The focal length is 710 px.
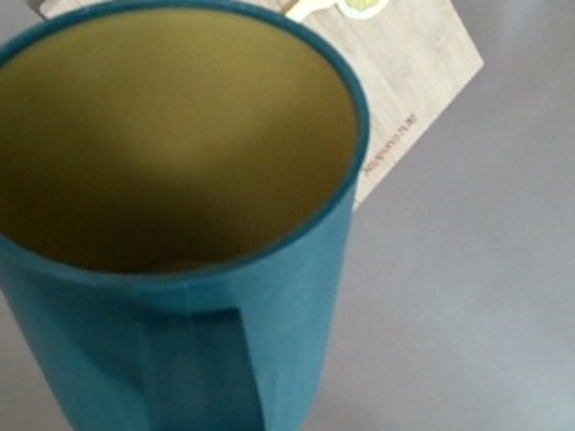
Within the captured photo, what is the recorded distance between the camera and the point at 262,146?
0.588 feet

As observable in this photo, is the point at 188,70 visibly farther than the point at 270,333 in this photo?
Yes

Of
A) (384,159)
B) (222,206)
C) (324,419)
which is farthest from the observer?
(324,419)

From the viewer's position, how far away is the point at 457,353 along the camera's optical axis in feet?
2.99

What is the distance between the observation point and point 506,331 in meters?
0.95

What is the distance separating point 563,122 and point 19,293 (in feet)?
2.54

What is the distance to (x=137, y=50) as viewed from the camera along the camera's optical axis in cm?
16.1

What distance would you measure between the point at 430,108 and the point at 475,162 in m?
0.12

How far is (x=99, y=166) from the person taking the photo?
173mm

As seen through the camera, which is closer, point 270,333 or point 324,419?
point 270,333

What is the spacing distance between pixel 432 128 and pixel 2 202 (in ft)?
1.91

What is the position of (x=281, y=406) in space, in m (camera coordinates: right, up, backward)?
(-0.001, -0.042, -0.154)

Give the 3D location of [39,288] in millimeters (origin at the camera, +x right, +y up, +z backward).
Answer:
(-41, -12, -114)

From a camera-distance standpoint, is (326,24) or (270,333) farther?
(326,24)

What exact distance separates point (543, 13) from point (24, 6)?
0.49m

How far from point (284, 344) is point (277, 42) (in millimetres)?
68

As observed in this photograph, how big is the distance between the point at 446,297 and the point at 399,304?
76 millimetres

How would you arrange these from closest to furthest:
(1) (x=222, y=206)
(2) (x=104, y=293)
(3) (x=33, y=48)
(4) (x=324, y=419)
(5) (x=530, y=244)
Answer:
(2) (x=104, y=293) → (3) (x=33, y=48) → (1) (x=222, y=206) → (4) (x=324, y=419) → (5) (x=530, y=244)

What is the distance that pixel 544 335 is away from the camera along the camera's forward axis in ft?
3.32

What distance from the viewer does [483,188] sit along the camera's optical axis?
2.548 feet

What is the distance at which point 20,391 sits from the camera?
0.57m

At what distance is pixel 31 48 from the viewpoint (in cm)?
14.4

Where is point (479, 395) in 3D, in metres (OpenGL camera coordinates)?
(0.270, -0.255, -0.993)
